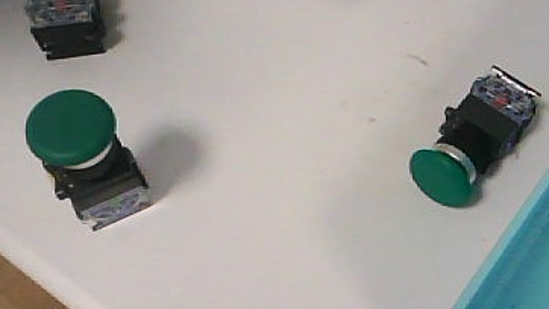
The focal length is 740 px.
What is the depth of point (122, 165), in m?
0.36
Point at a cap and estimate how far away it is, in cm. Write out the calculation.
Position in the image: (70, 124)
Edge pixels: (26, 127), (114, 127)
Apparent span = 114 - 26 = 88 px
Real span ≈ 3.6 cm
Depth = focal length · real span / apparent span = 740 · 3.6 / 88 = 30.3 cm
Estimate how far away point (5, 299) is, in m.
1.14
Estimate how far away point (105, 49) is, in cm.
43.6
